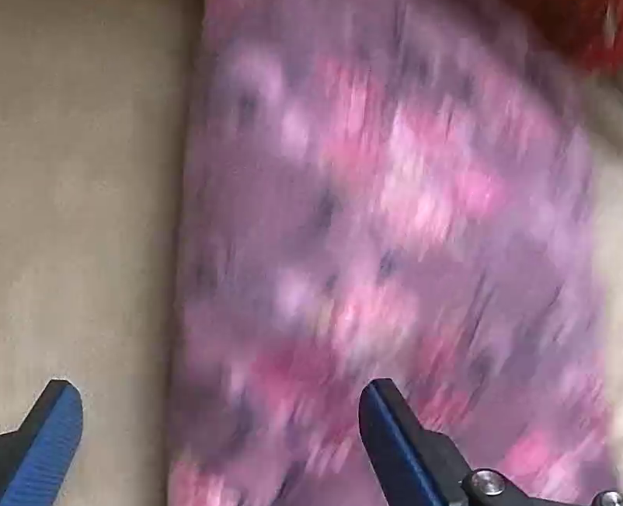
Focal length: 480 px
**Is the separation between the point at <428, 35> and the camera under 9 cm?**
no

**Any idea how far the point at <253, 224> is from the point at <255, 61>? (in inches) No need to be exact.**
It comes to 2 in.

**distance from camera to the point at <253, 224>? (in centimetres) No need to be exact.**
13 cm.

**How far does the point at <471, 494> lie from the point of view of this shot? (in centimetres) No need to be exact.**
7 cm or so.

